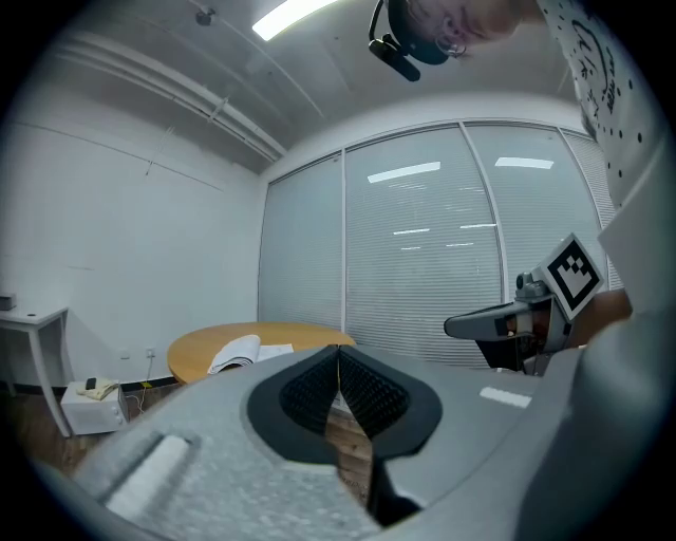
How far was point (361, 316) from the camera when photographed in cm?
115.9

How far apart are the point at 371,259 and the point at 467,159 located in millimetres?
1128

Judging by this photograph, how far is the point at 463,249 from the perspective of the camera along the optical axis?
2.893 feet

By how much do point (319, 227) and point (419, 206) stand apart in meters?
0.870

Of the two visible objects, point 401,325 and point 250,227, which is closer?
point 401,325

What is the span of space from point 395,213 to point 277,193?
4.906 feet

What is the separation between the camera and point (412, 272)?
3.376 ft

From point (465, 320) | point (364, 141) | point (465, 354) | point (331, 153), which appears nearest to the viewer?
point (465, 320)

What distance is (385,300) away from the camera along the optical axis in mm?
1093

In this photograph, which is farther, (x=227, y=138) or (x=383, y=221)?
(x=227, y=138)

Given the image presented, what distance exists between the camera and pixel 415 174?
1.076 m

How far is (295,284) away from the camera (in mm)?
1505

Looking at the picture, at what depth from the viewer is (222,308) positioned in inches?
62.12

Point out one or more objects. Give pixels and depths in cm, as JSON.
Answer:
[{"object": "book", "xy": [242, 355], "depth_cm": 47.7}]

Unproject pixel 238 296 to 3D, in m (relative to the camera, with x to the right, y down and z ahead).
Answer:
(-1.204, 0.324, 1.759)

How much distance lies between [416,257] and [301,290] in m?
1.015

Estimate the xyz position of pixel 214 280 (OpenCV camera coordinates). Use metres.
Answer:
(-1.373, 0.120, 1.545)

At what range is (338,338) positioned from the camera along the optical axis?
3.088 ft
